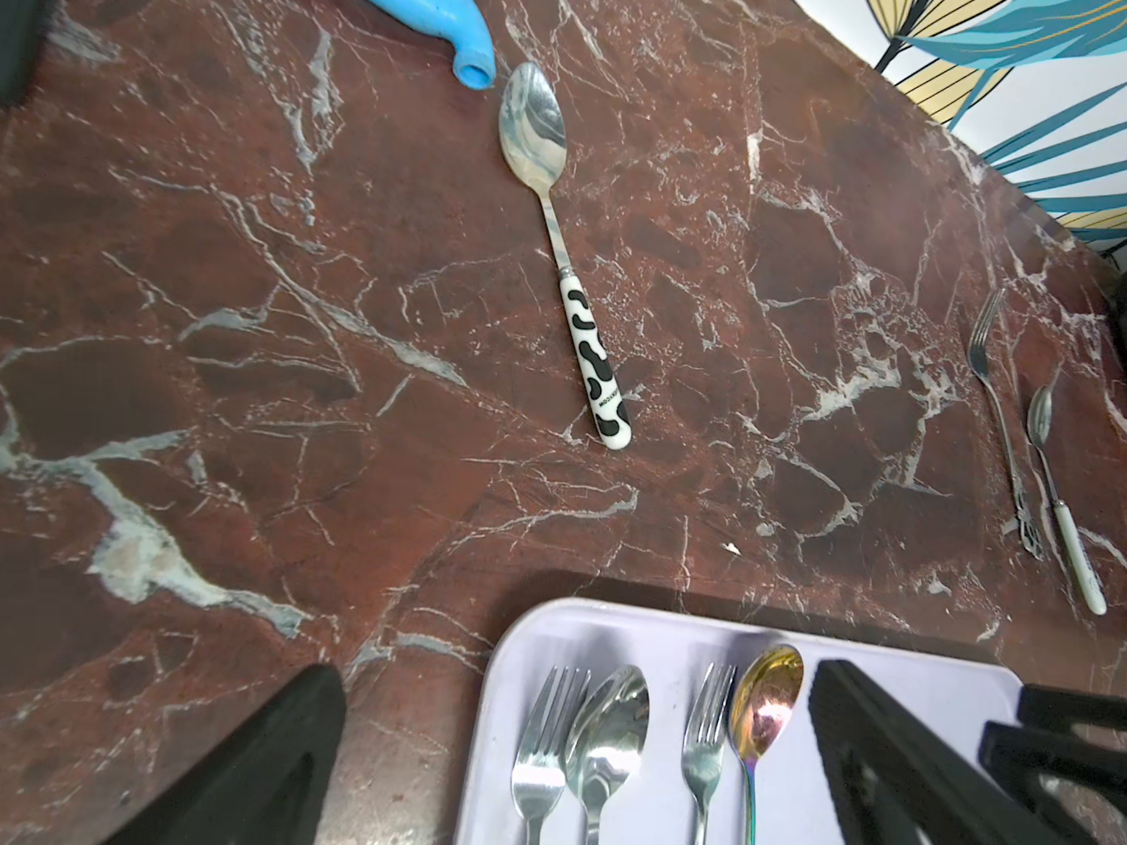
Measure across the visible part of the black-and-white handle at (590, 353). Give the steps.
Real size ≈ 8.5 cm
Opposite edges: (566, 273), (620, 448)
Size in the image = √((620 - 566)² + (448 - 273)²) = 183 px
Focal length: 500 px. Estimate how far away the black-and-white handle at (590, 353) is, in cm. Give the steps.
Depth = focal length × real size / size in the image = 500 × 8.5 / 183 = 23.2 cm
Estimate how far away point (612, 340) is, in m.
0.258
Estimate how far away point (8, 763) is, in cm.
14.0
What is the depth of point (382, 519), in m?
0.194
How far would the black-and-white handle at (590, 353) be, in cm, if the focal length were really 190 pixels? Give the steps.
Depth = focal length × real size / size in the image = 190 × 8.5 / 183 = 8.8 cm
